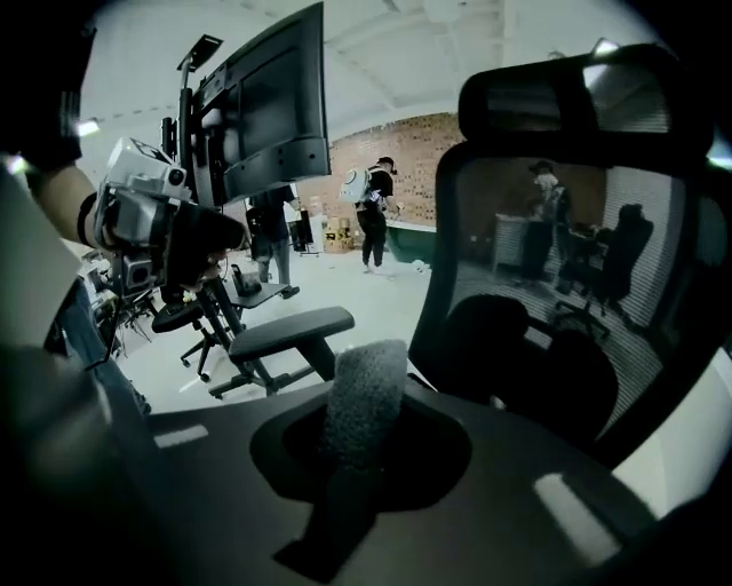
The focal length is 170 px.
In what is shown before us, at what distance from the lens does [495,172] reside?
22.2cm

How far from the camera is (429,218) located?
2815mm

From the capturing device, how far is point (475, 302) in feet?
0.901

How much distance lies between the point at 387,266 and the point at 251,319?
2057 mm

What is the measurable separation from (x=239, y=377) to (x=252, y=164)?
108.5 centimetres

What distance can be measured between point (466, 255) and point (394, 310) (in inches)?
54.52

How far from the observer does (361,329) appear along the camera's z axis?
4.732 feet

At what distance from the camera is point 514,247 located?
0.713 feet

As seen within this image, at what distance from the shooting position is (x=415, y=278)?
7.393 feet

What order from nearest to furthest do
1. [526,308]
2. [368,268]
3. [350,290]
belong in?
[526,308]
[350,290]
[368,268]

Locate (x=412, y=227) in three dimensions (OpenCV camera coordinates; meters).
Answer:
(0.710, -1.079, 2.653)

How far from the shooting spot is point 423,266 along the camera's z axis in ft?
8.430

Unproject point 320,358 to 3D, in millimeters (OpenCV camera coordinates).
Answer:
(-105, 143, 358)

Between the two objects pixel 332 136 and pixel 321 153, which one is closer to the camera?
pixel 321 153

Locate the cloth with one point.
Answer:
[364, 398]

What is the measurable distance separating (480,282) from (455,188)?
18.9 cm

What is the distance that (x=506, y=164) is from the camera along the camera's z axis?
0.672 ft

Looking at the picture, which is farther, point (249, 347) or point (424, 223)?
point (424, 223)
